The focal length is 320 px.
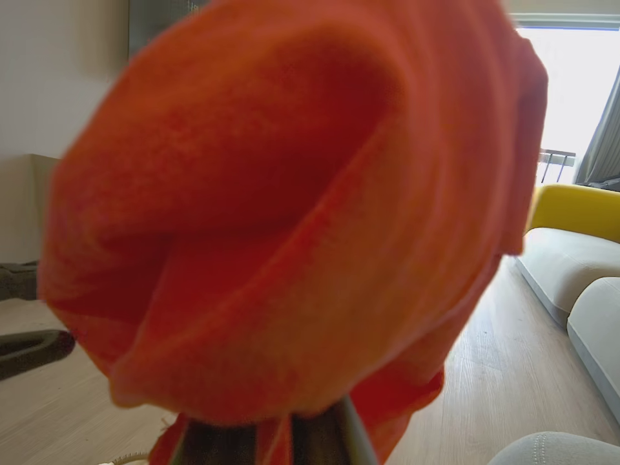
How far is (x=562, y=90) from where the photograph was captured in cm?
284.3

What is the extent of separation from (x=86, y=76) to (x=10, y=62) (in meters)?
0.276

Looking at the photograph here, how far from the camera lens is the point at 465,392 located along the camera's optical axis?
989 millimetres

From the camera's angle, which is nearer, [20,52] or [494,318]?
[20,52]

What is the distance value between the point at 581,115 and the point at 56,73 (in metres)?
3.643

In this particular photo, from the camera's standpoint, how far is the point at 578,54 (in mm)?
2733

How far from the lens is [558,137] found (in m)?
2.921

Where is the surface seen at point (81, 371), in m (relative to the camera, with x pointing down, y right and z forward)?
(0.374, -0.611, 0.786)

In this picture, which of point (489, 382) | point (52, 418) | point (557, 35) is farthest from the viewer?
point (557, 35)

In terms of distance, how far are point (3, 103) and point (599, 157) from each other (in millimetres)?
3767

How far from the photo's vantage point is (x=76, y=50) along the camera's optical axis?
1217 mm

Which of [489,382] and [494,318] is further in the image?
[494,318]

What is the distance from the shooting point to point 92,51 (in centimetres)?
126.9

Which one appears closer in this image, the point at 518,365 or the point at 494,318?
the point at 518,365

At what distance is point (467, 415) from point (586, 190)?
1918 mm

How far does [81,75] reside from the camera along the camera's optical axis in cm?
125.3

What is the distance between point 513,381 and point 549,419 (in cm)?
15.2

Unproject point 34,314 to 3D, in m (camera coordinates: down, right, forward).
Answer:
(0.276, -0.920, 0.958)

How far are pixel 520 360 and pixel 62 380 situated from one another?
1456mm

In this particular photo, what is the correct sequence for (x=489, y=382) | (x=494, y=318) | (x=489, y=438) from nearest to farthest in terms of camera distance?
1. (x=489, y=438)
2. (x=489, y=382)
3. (x=494, y=318)

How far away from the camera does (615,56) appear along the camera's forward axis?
2.586m

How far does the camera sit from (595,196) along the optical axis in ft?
6.865

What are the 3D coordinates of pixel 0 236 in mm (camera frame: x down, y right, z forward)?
(17, -1248, 1132)
